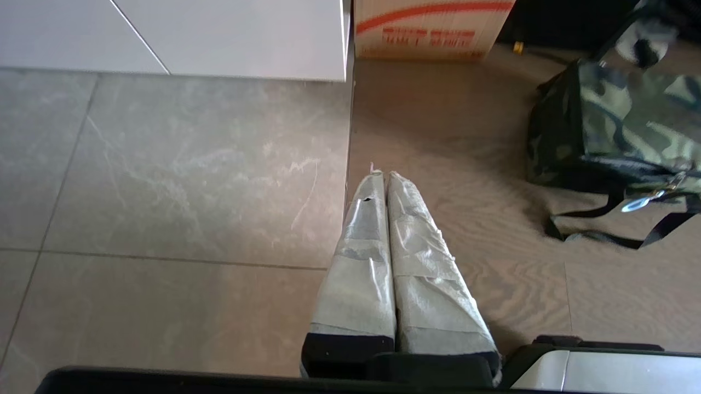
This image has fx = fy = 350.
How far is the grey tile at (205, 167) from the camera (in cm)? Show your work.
Real size ≈ 60.8 cm
Endpoints: (75, 159), (344, 176)
Size in the image = √((344 - 75)² + (176 - 159)²) = 270 px
Distance = focal length · real size / size in the image = 350 · 60.8 / 270 = 78.8 cm
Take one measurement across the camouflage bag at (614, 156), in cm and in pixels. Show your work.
Real size ≈ 33.5 cm
Endpoints: (614, 68), (614, 243)
Size in the image = 243 - 68 = 175 px
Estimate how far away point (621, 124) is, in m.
0.594
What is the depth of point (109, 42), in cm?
63.5
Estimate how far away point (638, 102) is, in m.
0.608
